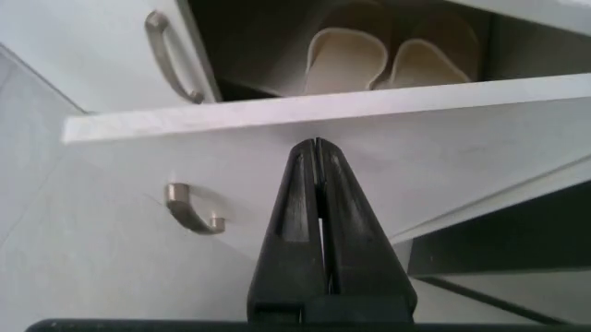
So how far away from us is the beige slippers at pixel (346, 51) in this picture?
13.8 inches, roughly.
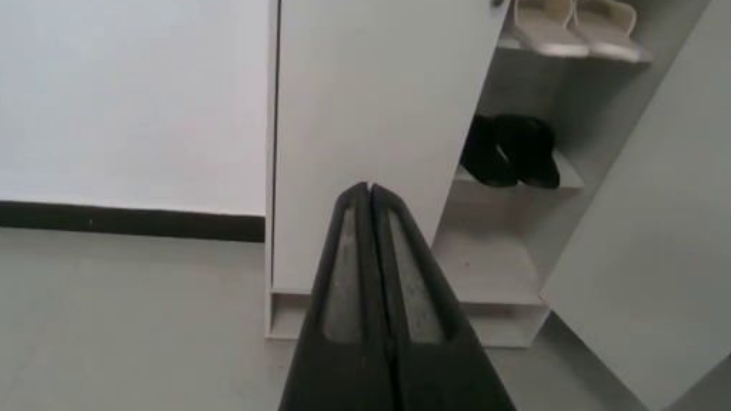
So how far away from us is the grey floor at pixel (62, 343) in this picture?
27.9 inches, roughly.
